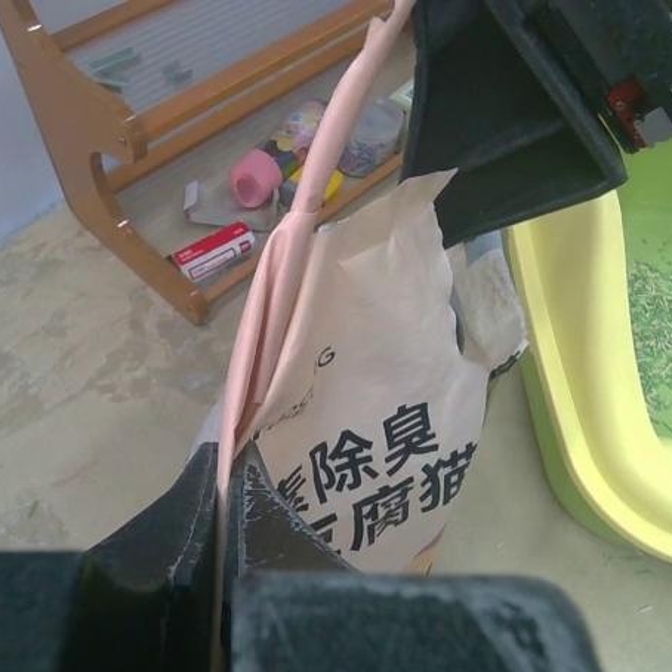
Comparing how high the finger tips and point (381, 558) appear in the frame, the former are higher.
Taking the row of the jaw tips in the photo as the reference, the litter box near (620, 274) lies above it.
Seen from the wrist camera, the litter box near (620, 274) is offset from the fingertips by 21 cm to the right.
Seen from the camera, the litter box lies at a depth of 33 cm.
